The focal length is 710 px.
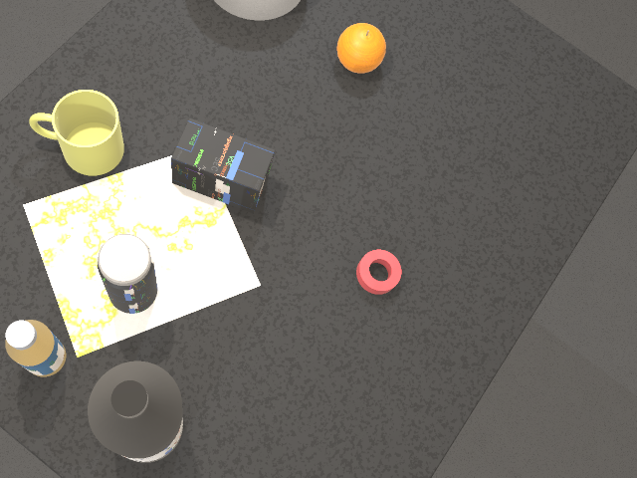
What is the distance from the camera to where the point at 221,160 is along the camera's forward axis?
0.921 meters

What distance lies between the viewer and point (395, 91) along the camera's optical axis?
3.617 ft

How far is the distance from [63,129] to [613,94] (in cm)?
85.9

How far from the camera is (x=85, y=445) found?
2.816ft

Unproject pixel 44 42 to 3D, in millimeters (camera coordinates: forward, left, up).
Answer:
(1870, 736, 528)

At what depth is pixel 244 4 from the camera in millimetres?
1065

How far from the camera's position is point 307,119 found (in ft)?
3.477

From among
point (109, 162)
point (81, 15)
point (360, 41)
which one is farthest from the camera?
point (81, 15)

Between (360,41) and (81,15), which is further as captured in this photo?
(81,15)

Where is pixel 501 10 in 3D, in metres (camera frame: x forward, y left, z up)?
(1.189, -0.302, 0.378)

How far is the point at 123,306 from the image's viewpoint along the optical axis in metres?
0.877

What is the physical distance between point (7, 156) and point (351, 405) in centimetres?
57.8

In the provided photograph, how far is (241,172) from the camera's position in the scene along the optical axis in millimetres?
921

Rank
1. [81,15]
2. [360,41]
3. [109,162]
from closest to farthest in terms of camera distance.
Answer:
[109,162] → [360,41] → [81,15]

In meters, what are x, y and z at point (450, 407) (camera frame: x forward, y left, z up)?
(0.956, -0.176, -0.225)

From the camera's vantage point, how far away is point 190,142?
3.023ft

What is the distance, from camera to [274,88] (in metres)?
1.067

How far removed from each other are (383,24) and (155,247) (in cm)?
51.6

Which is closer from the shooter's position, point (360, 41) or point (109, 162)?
point (109, 162)

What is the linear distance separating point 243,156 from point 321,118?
0.186 meters

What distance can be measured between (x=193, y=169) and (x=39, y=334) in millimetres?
286

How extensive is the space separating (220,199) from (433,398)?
397 millimetres
